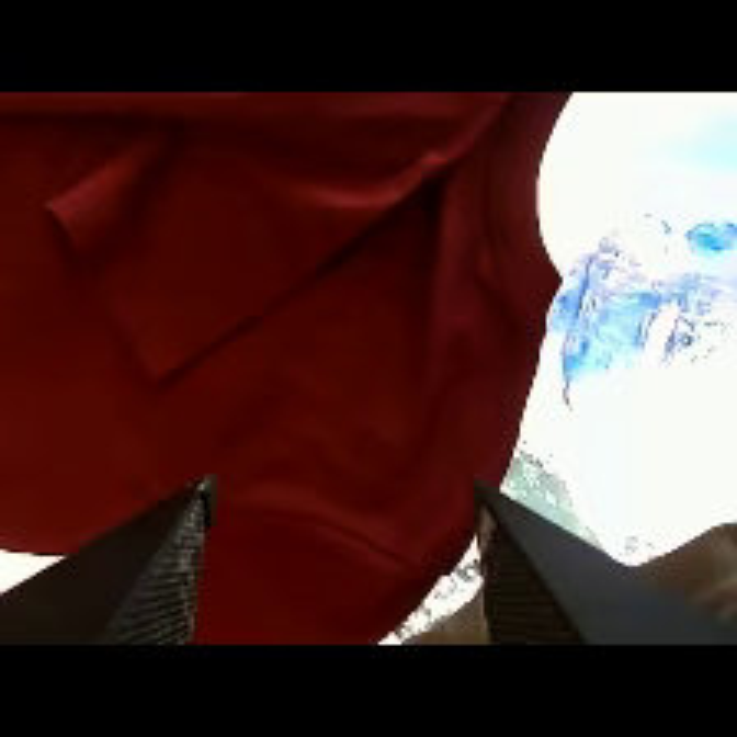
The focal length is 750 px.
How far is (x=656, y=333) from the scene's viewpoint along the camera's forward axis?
44.8cm

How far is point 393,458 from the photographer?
0.443m

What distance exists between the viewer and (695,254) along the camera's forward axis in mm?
450

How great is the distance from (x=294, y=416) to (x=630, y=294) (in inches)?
8.44

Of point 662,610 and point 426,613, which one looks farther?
point 426,613

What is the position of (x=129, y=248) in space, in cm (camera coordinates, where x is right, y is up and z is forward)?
(-11.2, 9.4, 44.3)

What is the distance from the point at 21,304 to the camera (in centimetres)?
43.8

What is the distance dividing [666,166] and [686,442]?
16.8cm

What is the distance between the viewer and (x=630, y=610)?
10.7 cm

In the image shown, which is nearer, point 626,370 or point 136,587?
point 136,587

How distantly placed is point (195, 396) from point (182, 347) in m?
0.030

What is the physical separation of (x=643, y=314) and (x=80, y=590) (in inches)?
16.43

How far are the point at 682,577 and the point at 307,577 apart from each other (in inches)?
7.51

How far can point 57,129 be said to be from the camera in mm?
421

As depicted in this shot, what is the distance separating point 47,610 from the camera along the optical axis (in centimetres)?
10.5

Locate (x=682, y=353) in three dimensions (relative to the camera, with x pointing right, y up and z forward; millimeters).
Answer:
(213, 32, 445)

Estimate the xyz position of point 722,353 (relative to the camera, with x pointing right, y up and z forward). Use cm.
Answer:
(23.4, 3.2, 44.1)

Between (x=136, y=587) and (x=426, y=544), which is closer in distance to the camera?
(x=136, y=587)

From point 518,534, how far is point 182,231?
35.4cm

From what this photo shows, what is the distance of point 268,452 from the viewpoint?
446 millimetres

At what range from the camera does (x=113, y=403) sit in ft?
1.457
